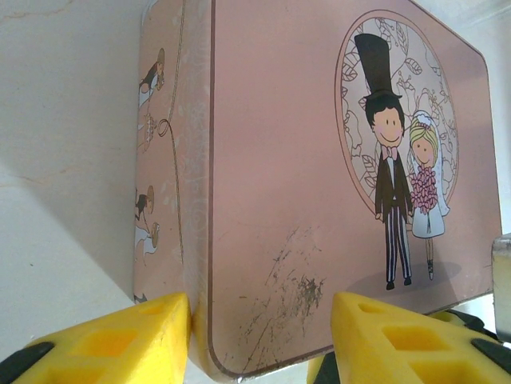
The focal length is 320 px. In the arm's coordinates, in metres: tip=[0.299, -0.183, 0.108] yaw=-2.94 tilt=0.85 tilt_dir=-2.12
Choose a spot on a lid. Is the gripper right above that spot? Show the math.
Lid: at (279, 159)
Where the gripper would land: (247, 304)
Offset right in the image ≈ 0.014 m
Offset up in the image ≈ 0.048 m
Image right, in the arm's axes = (cos(yaw), sin(yaw)) = (cos(-2.94), sin(-2.94)) = (-0.980, -0.200)
Image up, in the arm's axes = (-sin(yaw), cos(yaw)) = (0.200, -0.980)
Move = offset right × image right + offset up × image up = 0.014 × (-0.980, -0.200) + 0.048 × (0.200, -0.980) = (-0.004, -0.050) m
Goal = tip + move = (0.299, -0.183) + (-0.004, -0.050) = (0.295, -0.233) m
Distance to move = √((-0.004)² + (-0.050)²) = 0.050 m
Lined up (within 0.02 m)? 0.050 ≥ 0.02, so no
